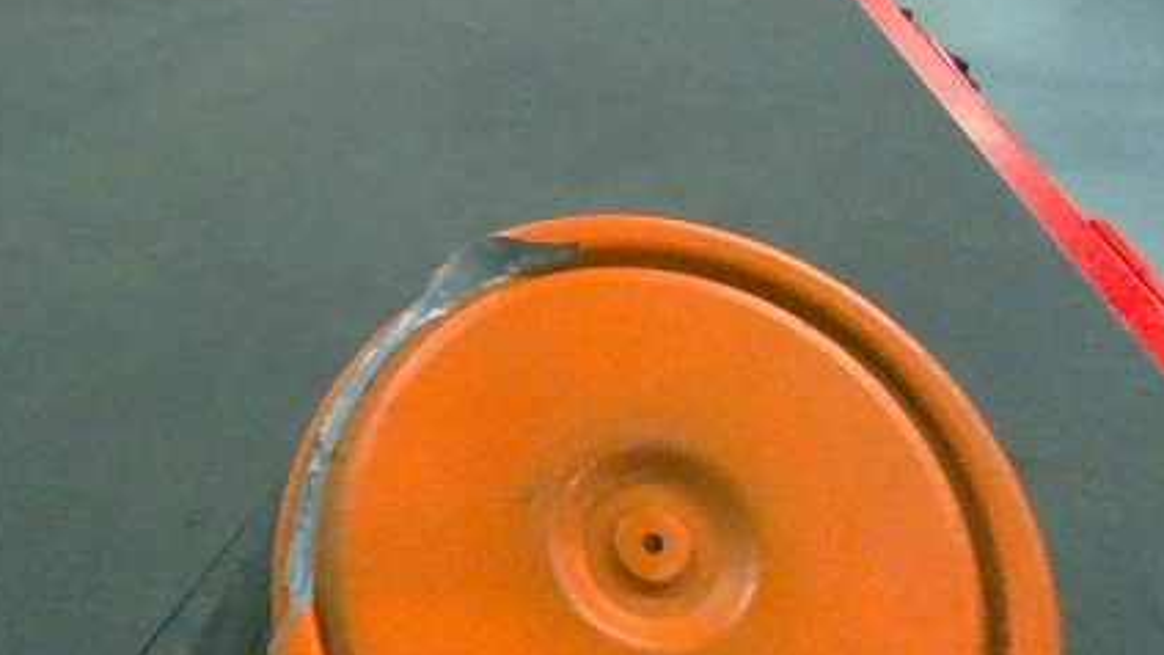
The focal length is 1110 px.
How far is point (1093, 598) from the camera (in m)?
0.373
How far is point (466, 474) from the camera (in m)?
0.068
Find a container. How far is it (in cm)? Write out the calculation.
Location: (661, 579)
Edge pixels: (276, 549), (1041, 549)
Size in the image = 1041 − 276 = 765 px
True size ≈ 4.6 cm
Depth = focal length × true size / size in the image = 1110 × 4.6 / 765 = 6.7 cm
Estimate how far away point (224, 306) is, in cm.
51.1
